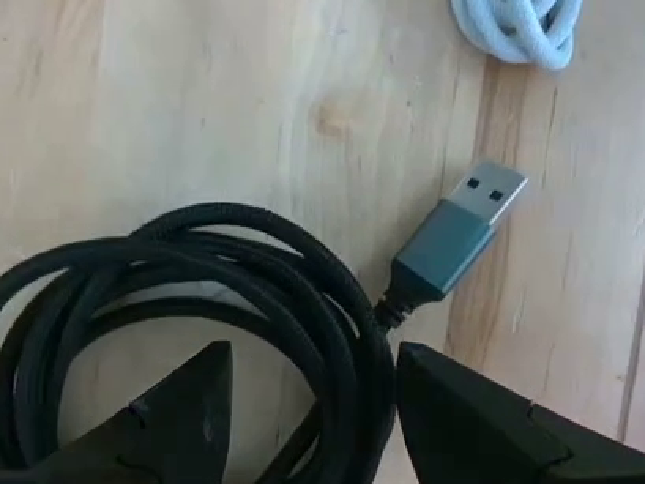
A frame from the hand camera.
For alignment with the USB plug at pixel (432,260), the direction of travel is right.
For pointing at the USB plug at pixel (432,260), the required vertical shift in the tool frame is up.
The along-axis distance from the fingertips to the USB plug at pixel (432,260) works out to 1 centimetre.
